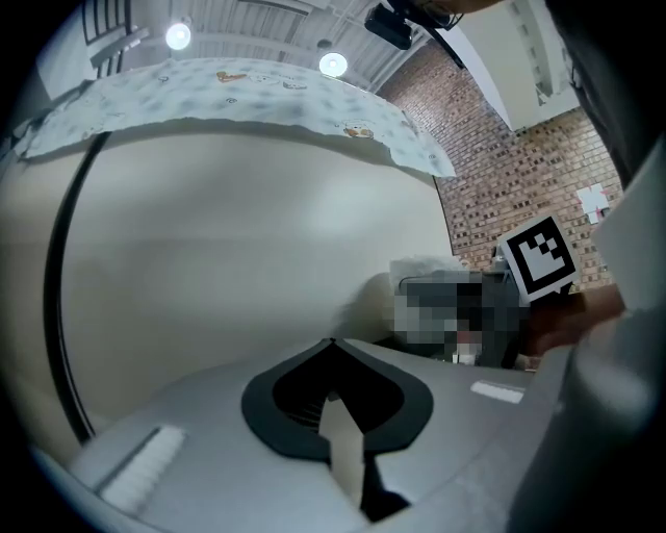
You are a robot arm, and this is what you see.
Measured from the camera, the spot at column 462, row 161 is 69.3 inches away.
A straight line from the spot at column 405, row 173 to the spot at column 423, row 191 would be 2.9 inches long.
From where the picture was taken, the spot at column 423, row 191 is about 14.9 inches away.
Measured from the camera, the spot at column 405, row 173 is 14.1 inches away.
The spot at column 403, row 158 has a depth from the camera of 13.9 inches.
